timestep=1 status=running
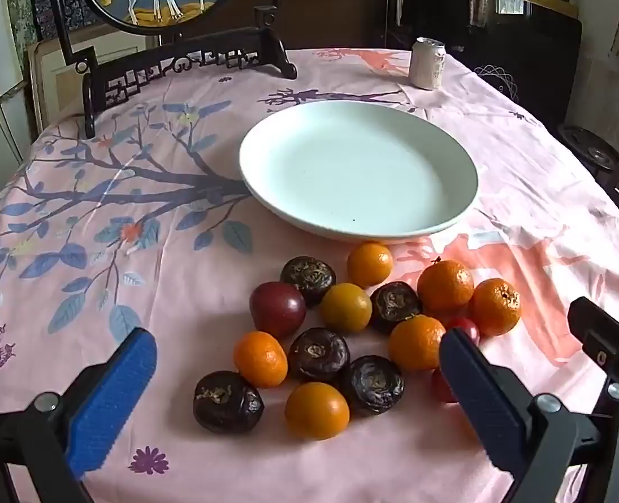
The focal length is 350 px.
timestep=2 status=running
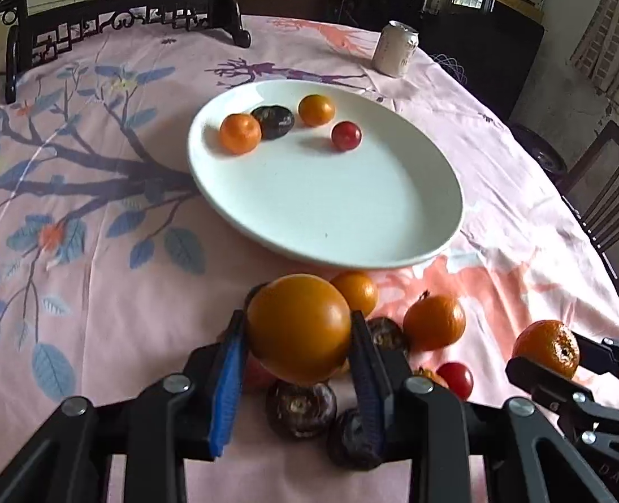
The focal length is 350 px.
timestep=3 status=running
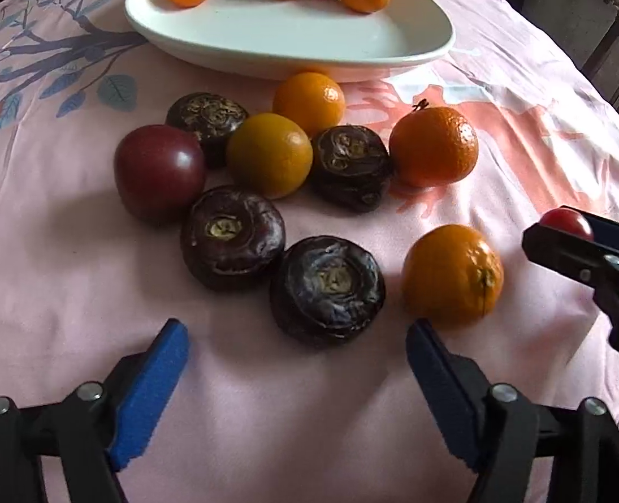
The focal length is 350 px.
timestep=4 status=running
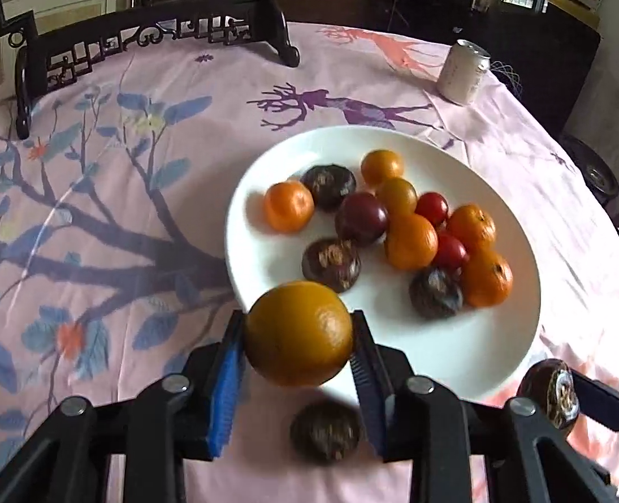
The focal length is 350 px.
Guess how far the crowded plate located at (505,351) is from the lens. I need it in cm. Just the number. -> 21.9
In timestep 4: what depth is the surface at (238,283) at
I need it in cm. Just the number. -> 20.1
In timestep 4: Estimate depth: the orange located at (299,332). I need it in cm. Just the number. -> 10.0
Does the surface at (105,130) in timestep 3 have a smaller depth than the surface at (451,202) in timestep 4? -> Yes.
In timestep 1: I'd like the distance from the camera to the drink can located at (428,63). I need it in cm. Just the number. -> 52.8
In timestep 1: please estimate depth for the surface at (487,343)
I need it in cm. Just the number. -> 24.1
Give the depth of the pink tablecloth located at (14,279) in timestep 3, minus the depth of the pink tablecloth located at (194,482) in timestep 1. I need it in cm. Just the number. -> -5.6
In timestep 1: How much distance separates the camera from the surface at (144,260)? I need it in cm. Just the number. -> 29.0
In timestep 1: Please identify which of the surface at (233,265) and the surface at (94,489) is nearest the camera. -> surface at (94,489)
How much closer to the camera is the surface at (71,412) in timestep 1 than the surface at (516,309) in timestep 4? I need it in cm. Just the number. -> 18.1
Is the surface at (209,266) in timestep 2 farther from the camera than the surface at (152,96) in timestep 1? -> No.
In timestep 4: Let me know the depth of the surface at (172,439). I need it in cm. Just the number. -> 6.2
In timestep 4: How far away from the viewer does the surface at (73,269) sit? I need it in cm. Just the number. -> 22.1
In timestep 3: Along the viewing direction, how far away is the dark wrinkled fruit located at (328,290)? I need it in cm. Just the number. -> 11.6
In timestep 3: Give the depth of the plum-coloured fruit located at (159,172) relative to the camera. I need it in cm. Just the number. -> 11.6
